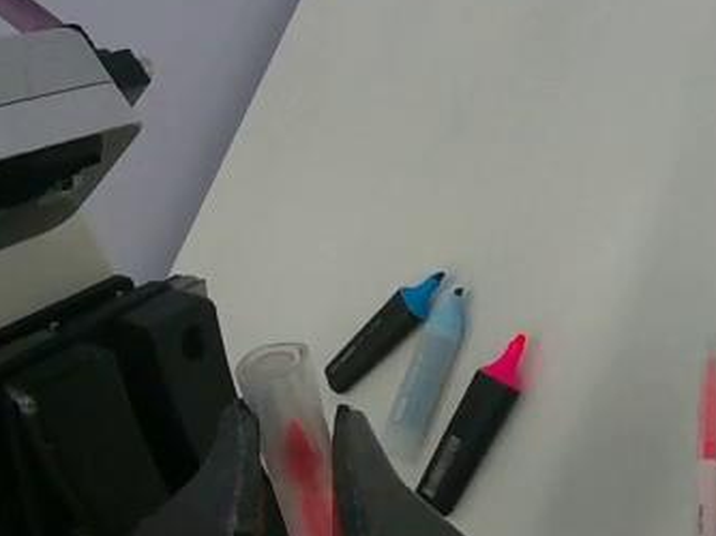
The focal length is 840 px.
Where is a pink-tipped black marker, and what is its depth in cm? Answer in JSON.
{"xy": [472, 423], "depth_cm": 41.6}
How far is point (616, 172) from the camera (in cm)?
43.0
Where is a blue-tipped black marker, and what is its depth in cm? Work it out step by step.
Position in the image: (384, 333)
Edges: (331, 386), (444, 272)
Size in pixels = √((444 − 331)² + (386 − 272)²) = 161 px
Actual size ≈ 9.8 cm
Distance from the camera = focal length × actual size / size in pixels = 840 × 9.8 / 161 = 51.1 cm
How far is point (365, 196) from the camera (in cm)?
59.4
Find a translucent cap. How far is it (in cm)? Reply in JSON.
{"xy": [273, 380], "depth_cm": 14.4}
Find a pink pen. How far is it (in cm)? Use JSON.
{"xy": [307, 470], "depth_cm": 14.5}
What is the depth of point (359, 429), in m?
0.134
